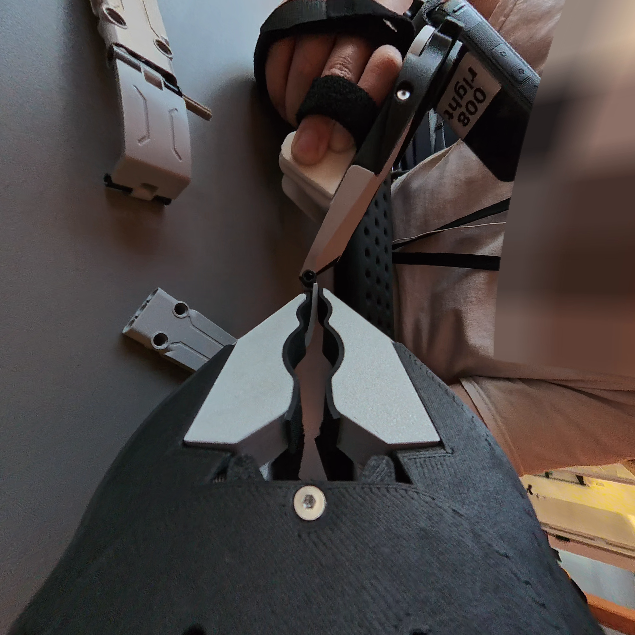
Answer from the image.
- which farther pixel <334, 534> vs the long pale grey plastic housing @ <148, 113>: long pale grey plastic housing @ <148, 113>
